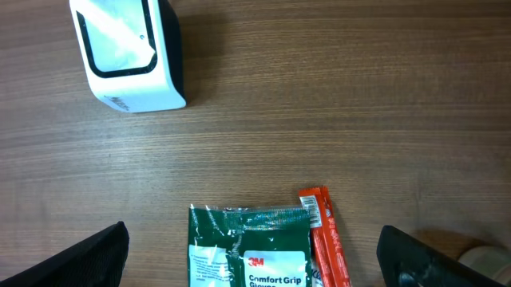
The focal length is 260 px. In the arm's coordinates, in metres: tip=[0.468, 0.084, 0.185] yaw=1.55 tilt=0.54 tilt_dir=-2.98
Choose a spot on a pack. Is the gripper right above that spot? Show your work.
Pack: pixel (249, 242)
Where the gripper would land: (273, 191)
Gap right in the image: about -0.023 m
Gap up in the image: about -0.049 m
Image right, in the arm's axes = (cos(yaw), sin(yaw)) = (cos(1.55), sin(1.55)) = (0.021, 1.000)
Image up, in the arm's axes = (-sin(yaw), cos(yaw)) = (-1.000, 0.021)
Move = gap right * image right + gap up * image up = -0.023 * (0.021, 1.000) + (-0.049) * (-1.000, 0.021) = (0.049, -0.024) m
New position = tip + move = (0.468, 0.084) + (0.049, -0.024) = (0.517, 0.060) m
Distance to move = sqrt(0.049^2 + (-0.024)^2) = 0.055 m
Lined up (within 0.02 m)? 0.055 >= 0.02, so no
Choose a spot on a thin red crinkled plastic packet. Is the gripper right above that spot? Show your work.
Thin red crinkled plastic packet: pixel (314, 196)
Where the gripper would land: (273, 191)
Gap right in the image: about 0.044 m
Gap up in the image: about -0.004 m
Image right, in the arm's axes = (cos(yaw), sin(yaw)) = (cos(1.55), sin(1.55)) = (0.021, 1.000)
Image up, in the arm's axes = (-sin(yaw), cos(yaw)) = (-1.000, 0.021)
Move = gap right * image right + gap up * image up = 0.044 * (0.021, 1.000) + (-0.004) * (-1.000, 0.021) = (0.005, 0.044) m
New position = tip + move = (0.468, 0.084) + (0.005, 0.044) = (0.473, 0.128) m
Distance to move = sqrt(0.005^2 + 0.044^2) = 0.044 m
Lined up (within 0.02 m)? 0.044 >= 0.02, so no
